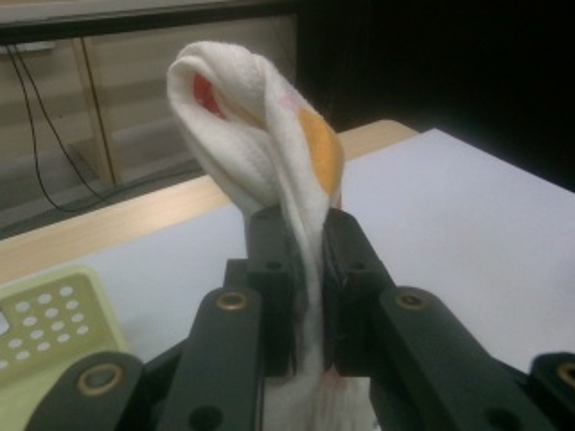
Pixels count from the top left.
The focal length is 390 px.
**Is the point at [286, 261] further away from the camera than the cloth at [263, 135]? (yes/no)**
No.

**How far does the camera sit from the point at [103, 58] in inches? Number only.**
51.3

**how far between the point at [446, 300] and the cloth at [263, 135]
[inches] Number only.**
13.9

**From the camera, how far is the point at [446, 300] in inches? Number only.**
15.9

